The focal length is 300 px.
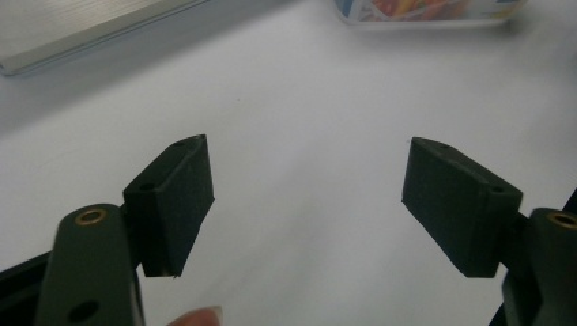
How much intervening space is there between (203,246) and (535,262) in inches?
5.53

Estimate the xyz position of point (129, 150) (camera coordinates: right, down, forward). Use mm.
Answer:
(-99, -8, 183)

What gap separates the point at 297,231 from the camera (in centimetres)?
17.0

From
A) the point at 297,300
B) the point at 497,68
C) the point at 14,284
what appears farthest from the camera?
the point at 497,68

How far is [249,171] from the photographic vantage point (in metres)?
0.185

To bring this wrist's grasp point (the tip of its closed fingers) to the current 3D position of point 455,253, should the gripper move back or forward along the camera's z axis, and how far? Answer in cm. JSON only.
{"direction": "back", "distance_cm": 2.3}

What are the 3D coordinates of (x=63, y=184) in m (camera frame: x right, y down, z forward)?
(-0.129, 0.012, 0.167)

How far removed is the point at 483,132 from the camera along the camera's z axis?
226 mm

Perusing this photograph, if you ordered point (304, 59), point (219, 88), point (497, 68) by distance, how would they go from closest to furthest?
point (219, 88) < point (304, 59) < point (497, 68)

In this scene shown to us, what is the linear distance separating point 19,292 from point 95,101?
0.550 ft

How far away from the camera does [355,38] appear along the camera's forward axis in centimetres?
26.4

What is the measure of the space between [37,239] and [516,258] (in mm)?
202

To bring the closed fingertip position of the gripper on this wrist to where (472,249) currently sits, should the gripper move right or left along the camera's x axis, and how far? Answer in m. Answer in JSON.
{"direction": "right", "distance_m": 0.045}

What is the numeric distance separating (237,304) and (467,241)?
112 millimetres

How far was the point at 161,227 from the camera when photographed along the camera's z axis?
2.97 inches

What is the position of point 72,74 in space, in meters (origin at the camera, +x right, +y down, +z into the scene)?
(-0.152, -0.063, 0.207)

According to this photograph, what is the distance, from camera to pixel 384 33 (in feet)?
0.894

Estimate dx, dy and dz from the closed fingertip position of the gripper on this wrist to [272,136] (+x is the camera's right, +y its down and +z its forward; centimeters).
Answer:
(-1.5, -1.3, 9.3)

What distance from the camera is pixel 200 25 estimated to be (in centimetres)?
24.7

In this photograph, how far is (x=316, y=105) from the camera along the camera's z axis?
0.719ft

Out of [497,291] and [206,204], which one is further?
[497,291]

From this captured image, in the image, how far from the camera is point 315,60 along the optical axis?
0.243 m

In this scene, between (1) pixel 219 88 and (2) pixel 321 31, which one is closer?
(1) pixel 219 88

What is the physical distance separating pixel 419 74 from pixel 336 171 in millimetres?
128

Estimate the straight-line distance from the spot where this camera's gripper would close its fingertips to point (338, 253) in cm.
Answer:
8.4

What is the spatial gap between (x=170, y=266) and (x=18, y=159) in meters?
0.159

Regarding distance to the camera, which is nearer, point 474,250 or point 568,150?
point 474,250
